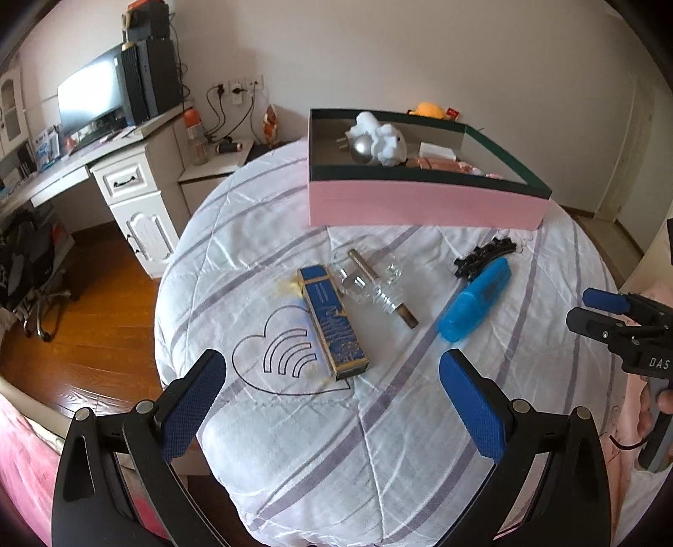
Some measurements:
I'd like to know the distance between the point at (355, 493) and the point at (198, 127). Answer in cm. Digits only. 120.7
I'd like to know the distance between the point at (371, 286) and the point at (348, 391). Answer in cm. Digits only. 7.3
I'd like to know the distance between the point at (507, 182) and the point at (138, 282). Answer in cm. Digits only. 149.9
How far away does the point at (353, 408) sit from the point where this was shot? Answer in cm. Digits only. 12.8
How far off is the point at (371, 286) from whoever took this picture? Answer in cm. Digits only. 17.6
